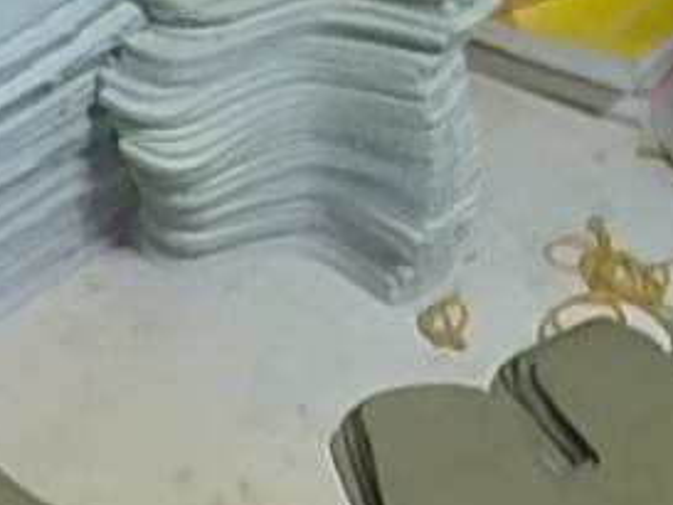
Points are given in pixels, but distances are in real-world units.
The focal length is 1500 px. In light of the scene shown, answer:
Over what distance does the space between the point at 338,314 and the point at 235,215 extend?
0.047m

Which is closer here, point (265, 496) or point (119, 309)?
point (265, 496)

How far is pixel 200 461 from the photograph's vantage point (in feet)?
1.450

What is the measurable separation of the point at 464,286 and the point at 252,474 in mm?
115

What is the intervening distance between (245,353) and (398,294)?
5.9 cm

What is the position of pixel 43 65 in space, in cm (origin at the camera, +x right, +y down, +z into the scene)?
(-8.2, -5.3, 41.9)

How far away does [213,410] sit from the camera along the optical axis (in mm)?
458

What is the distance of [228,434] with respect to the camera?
0.452m

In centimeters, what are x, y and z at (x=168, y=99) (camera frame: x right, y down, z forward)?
(-5.0, -4.5, 44.4)

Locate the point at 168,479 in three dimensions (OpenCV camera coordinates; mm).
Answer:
(-49, 66, 435)

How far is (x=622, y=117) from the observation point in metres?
0.609

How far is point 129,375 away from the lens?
0.474 metres

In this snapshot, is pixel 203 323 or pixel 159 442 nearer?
pixel 159 442

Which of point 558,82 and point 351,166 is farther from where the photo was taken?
point 558,82

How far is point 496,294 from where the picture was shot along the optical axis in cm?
52.2

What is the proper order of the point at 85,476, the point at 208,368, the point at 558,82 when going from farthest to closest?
1. the point at 558,82
2. the point at 208,368
3. the point at 85,476

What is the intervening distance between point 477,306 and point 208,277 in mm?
92

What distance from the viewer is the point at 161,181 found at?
458mm

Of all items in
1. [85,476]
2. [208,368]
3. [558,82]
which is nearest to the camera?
[85,476]

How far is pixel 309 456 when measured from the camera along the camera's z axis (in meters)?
0.448

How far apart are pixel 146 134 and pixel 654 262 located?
0.196m

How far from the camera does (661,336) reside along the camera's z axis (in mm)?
507

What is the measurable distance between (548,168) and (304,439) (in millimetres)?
178
